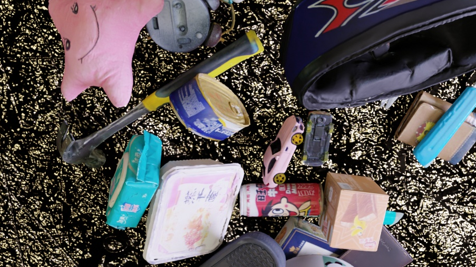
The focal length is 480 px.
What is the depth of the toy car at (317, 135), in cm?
75.0
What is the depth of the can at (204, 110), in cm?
66.5
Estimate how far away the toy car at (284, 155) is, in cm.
74.4
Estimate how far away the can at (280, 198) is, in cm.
78.4
